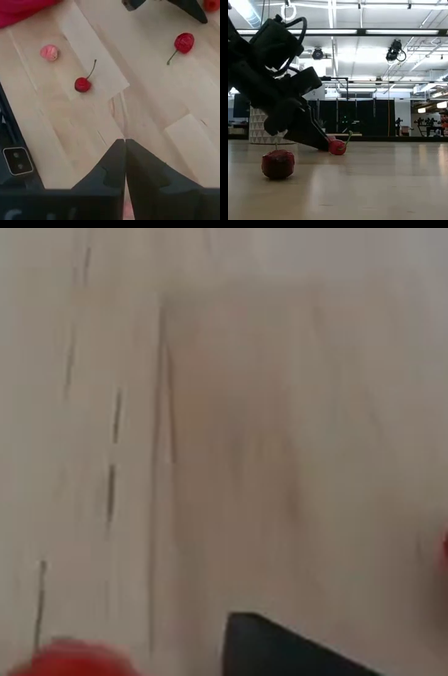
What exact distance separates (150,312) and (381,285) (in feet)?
0.141

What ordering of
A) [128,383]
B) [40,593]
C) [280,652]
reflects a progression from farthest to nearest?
[128,383] → [40,593] → [280,652]

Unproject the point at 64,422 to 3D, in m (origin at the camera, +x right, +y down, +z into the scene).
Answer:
(-0.028, -0.005, 0.137)

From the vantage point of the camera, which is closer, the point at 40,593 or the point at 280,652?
the point at 280,652

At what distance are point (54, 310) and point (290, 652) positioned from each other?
86 millimetres

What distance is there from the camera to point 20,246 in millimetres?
162

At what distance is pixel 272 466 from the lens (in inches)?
5.35

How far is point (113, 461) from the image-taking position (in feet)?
0.437

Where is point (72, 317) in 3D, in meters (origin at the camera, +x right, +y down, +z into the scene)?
(-0.029, -0.026, 0.152)

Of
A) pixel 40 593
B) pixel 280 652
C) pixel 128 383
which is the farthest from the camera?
pixel 128 383

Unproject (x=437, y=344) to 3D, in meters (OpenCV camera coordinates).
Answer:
(0.036, -0.019, 0.155)

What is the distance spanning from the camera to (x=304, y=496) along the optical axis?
0.133m

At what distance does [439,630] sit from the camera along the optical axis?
122 mm

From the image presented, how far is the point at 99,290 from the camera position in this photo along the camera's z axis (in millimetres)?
156

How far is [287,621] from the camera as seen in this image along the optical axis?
0.120m

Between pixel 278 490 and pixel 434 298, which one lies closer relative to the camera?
pixel 278 490

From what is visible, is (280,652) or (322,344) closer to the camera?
(280,652)

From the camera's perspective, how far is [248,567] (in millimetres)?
125

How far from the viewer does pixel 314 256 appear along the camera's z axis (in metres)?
0.167

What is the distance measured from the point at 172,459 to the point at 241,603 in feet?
0.091
